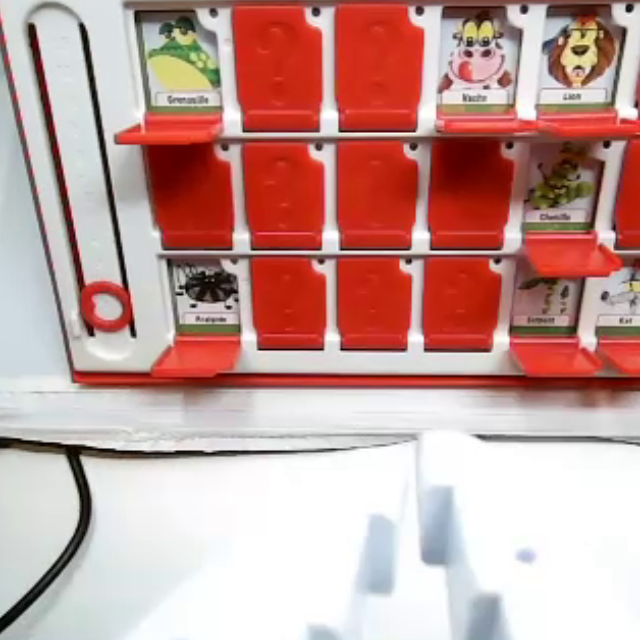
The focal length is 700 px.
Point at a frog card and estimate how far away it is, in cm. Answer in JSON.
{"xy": [178, 49], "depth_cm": 22.7}
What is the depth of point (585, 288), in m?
0.26
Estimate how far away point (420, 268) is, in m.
0.26
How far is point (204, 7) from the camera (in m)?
0.22
